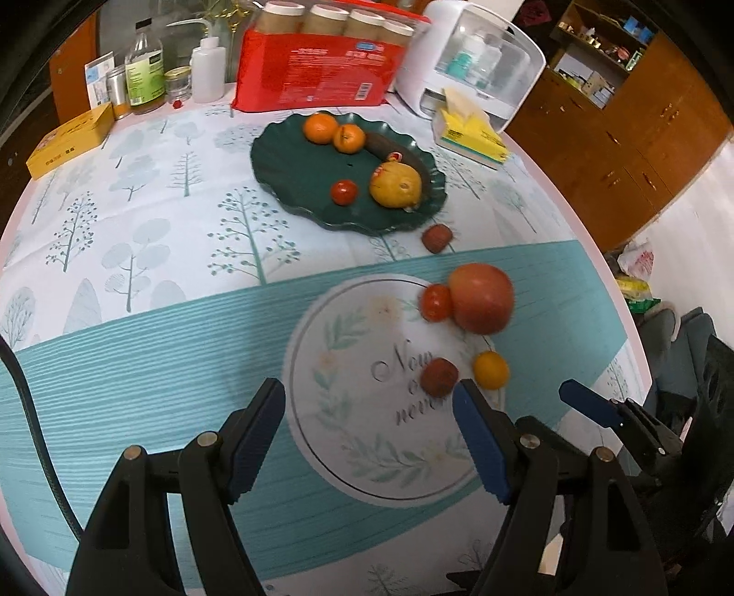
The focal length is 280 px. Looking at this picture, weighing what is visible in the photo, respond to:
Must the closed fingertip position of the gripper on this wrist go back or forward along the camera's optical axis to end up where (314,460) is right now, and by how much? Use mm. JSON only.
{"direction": "forward", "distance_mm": 48}

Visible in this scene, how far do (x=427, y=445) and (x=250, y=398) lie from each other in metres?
0.14

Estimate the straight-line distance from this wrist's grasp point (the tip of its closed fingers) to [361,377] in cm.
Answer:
8.6

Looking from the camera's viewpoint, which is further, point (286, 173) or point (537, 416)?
point (286, 173)

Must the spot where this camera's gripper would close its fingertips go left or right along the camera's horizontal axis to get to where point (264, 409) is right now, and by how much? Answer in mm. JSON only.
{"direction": "left", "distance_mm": 35}

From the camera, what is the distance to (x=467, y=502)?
18.9cm

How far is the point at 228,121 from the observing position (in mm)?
317

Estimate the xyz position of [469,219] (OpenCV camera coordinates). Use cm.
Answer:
(13.8, -12.2, 34.5)

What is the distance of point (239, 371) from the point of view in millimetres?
191

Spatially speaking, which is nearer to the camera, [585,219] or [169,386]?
[169,386]

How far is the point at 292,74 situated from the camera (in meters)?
0.29

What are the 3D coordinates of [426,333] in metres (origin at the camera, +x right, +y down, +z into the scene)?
(0.055, 0.020, 0.249)

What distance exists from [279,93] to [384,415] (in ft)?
1.49

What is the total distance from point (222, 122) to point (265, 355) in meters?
0.36

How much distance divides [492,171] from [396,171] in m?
0.29

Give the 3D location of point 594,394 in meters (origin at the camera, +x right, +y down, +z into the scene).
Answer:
(0.167, 0.061, 0.149)

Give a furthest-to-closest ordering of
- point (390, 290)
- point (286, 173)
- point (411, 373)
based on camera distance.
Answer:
point (286, 173) > point (390, 290) > point (411, 373)

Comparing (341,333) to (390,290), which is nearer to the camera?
(341,333)

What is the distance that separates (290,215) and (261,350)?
140 mm

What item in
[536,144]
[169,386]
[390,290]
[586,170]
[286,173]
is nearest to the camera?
[169,386]

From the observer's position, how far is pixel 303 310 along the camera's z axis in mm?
226

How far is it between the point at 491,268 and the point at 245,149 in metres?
0.32

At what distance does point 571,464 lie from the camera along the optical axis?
2.38 inches

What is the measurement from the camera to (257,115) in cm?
33.8

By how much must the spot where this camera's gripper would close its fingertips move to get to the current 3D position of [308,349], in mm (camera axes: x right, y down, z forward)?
(-43, -5, 83)

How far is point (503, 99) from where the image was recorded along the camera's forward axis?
41.5 cm

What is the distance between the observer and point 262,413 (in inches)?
3.49
